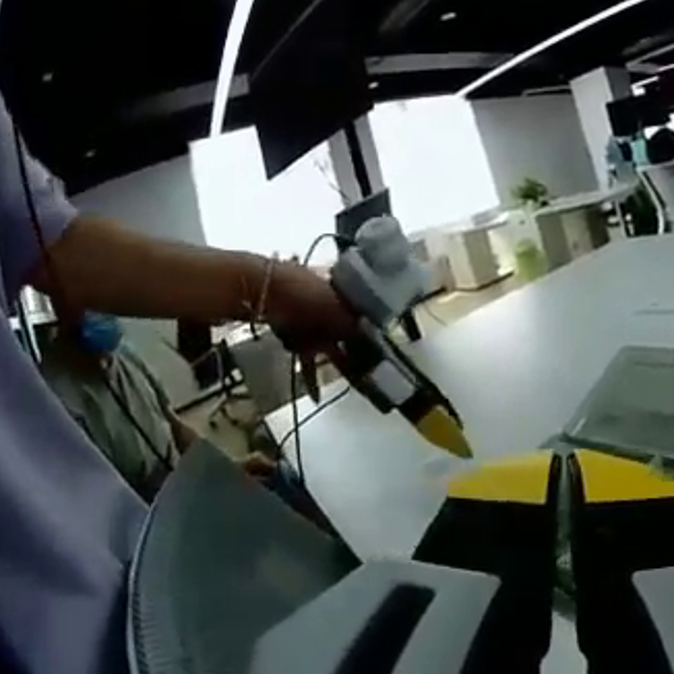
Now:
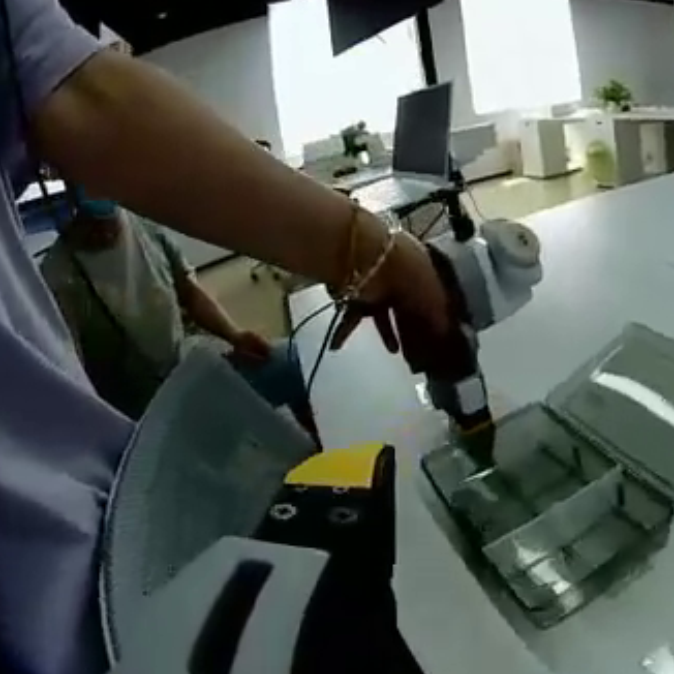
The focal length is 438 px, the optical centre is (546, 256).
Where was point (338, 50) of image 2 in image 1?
[271, 173]
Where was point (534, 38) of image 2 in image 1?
[445, 149]
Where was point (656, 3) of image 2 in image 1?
[554, 95]
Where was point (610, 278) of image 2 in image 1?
[579, 336]
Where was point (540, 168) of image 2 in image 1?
[472, 279]
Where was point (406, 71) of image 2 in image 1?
[328, 200]
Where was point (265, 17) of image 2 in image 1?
[187, 156]
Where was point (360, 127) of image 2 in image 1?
[294, 259]
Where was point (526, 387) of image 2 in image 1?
[533, 438]
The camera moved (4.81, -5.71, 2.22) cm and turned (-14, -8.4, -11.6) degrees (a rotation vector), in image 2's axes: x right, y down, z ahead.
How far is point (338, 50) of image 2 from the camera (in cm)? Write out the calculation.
In image 1: (271, 173)
Lens distortion: too large to triangulate
Depth by eye ≈ 105.0 cm
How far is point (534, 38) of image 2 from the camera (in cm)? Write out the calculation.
In image 1: (445, 149)
Lens distortion: too large to triangulate
Depth by eye ≈ 487.8 cm
